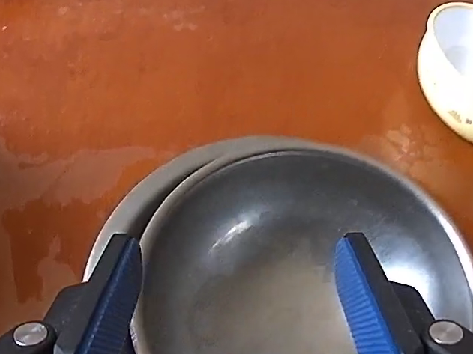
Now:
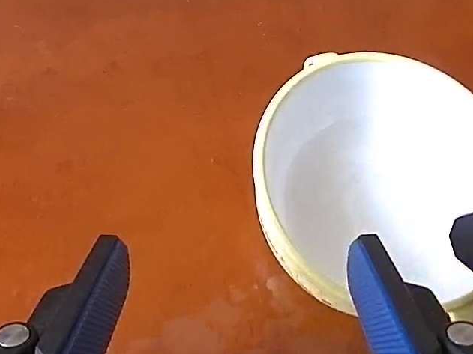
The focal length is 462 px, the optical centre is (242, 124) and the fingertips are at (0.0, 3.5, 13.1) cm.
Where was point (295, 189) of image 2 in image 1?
[439, 69]
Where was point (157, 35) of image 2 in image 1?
out of view
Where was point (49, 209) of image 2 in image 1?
[265, 65]
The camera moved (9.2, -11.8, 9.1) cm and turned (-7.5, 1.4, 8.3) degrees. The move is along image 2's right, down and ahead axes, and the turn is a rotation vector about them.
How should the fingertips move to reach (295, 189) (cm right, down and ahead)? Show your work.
In image 1: (439, 69)
Lens distortion: significant, but it mostly cancels in the depth
Without the rotation = (439, 69) rotated by (7.5, -1.4, -8.3) degrees = (417, -21)
Parallax in y = -21 − 189 = -210 px
Pixels from centre = -21 − 124 = -145 px
Depth = (focal length × move down − pixels from centre × move ahead) ÷ parallax = (462 × (-11.8) − (-145) × 9.1) ÷ (-210) = (-5451.6 − (-1319.5)) ÷ (-210) = -4132.1 ÷ (-210) = 19.7 cm
Right of the camera = (x − centre x) × depth ÷ focal length = (295 − 242) × 19.7 ÷ 462 = 2.3 cm
Down from the camera = (y − centre y) × depth ÷ focal length = (189 − 124) × 19.7 ÷ 462 = 2.8 cm
Offset = (right, down, depth) − fingertips = (2.3, 2.8, 19.7) − (0.0, 3.5, 13.1) = (2.3, -0.7, 6.6) cm
Between the fingers? no
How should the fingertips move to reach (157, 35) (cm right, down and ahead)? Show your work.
In image 1: out of view, so can't triangulate
Depth ≈ 25.8 cm
Right of the camera = (x − centre x) × depth ÷ focal length = (157 − 242) × 25.8 ÷ 462 = -4.7 cm
Down from the camera = (y − centre y) × depth ÷ focal length = (35 − 124) × 25.8 ÷ 462 = -5.0 cm
Offset = (right, down, depth) − fingertips = (-4.7, -5.0, 25.8) − (0.0, 3.5, 13.1) = (-4.7, -8.5, 12.7) cm
Between the fingers? no
